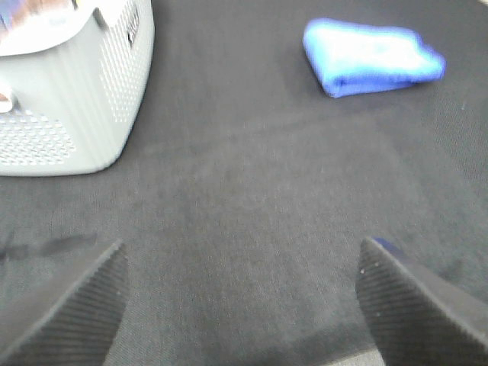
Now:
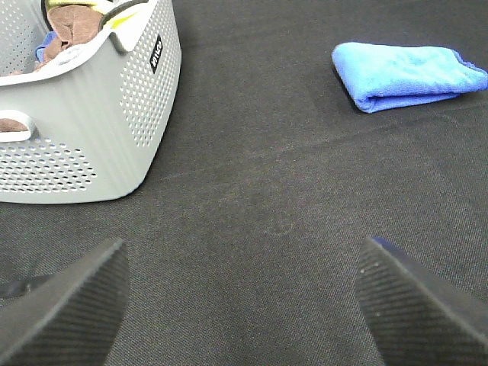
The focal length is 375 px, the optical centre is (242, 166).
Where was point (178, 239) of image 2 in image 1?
[156, 212]
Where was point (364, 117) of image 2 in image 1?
[330, 101]
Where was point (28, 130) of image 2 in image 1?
[10, 102]
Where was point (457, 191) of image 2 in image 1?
[409, 171]
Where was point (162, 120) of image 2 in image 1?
[137, 97]
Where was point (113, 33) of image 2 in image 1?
[97, 9]
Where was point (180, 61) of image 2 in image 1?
[153, 36]
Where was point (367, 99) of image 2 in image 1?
[334, 83]
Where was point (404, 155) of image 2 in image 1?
[365, 137]
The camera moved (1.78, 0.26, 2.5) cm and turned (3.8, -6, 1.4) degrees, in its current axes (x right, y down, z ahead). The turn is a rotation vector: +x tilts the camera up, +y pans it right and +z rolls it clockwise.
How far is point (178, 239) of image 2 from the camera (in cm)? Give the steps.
Match in image 1: (156, 212)
Lens distortion: small
With the camera's turn undone = (156, 212) rotated by (-3.8, 6, -1.4) degrees = (197, 238)
Disparity in x = 197 - 178 = 19 px
Pixels from centre = 197 - 242 = -45 px
Depth = (focal length × move right - pixels from centre × move ahead) / disparity = (375 × 1.78 - (-45) × 2.5) / 19 = (667.5 - (-112.5)) / 19 = 780 / 19 = 41.1 cm
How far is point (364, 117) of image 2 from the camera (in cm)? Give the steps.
Match in image 1: (330, 101)
Lens distortion: small
With the camera's turn undone = (330, 101) rotated by (-3.8, 6, -1.4) degrees = (370, 122)
Disparity in x = 370 - 364 = 6 px, too small to triangulate
Depth ≈ 50.7 cm
